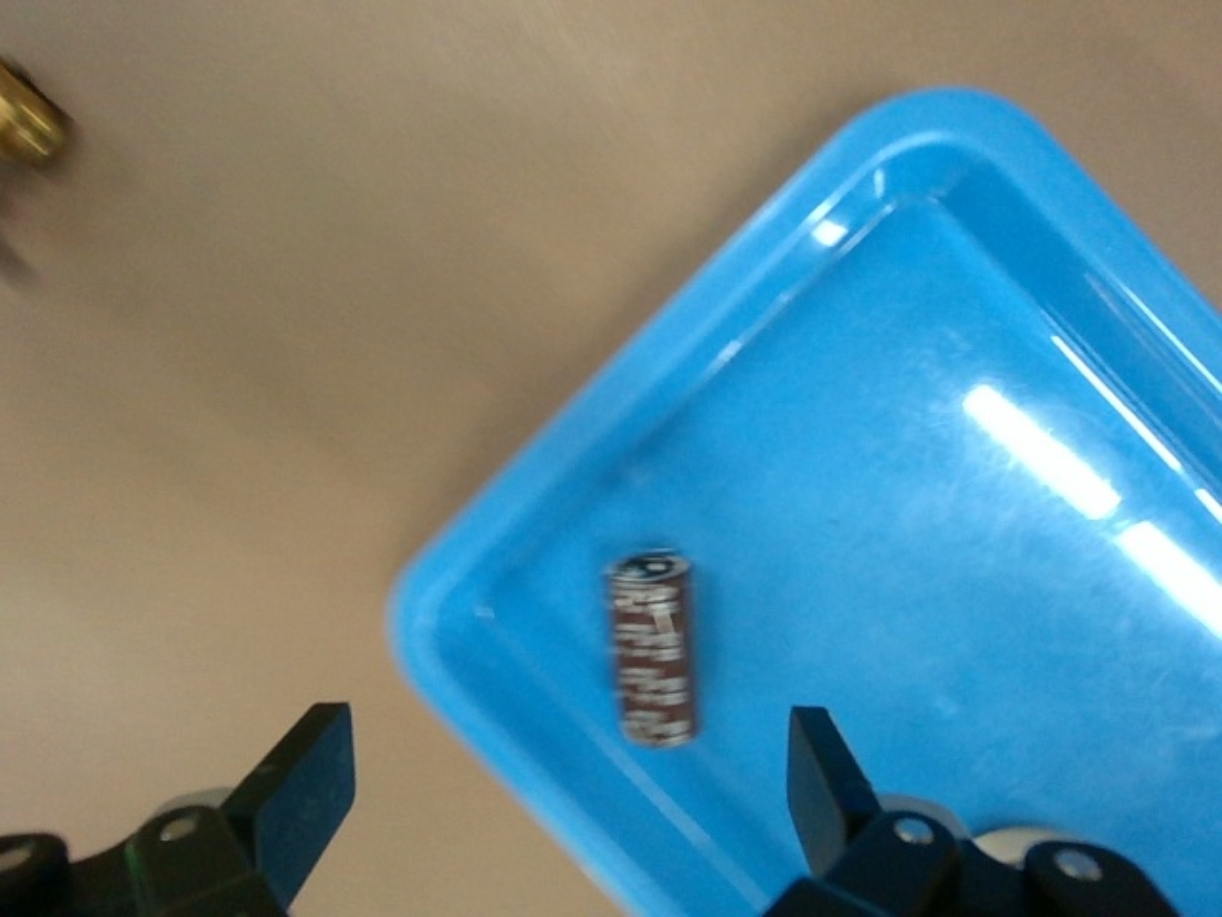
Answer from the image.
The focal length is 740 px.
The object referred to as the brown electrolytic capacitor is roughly 0.066 meters long.
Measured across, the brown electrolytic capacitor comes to 0.027 meters.
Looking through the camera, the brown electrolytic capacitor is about 0.244 meters away.
